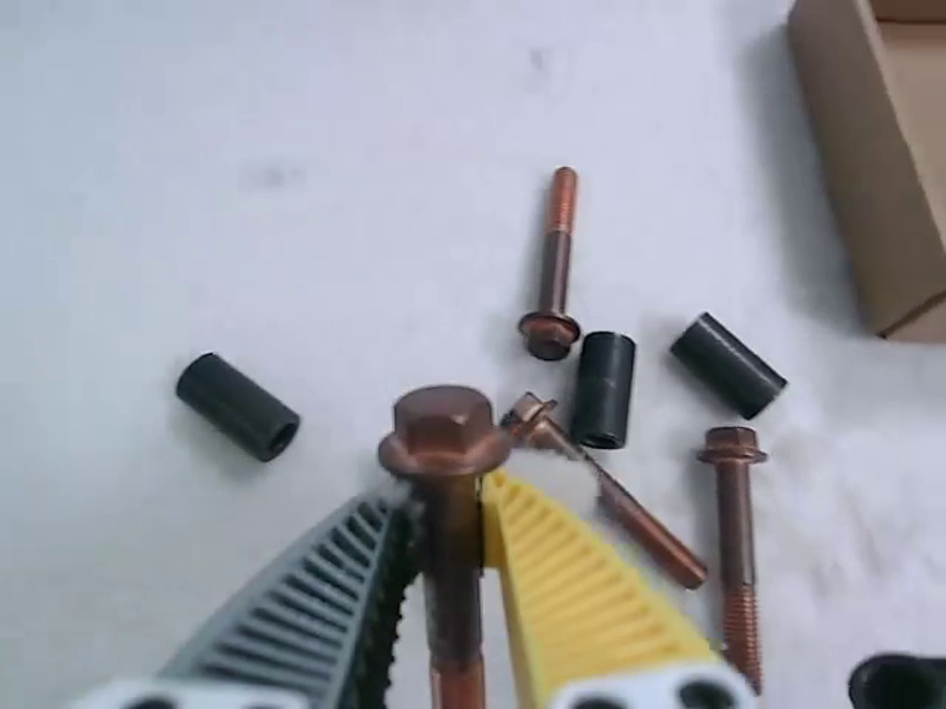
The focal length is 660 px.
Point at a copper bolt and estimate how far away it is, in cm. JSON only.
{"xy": [529, 424], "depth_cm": 20.8}
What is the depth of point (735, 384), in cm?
21.4
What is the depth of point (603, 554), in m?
0.100
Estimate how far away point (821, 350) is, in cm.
24.0
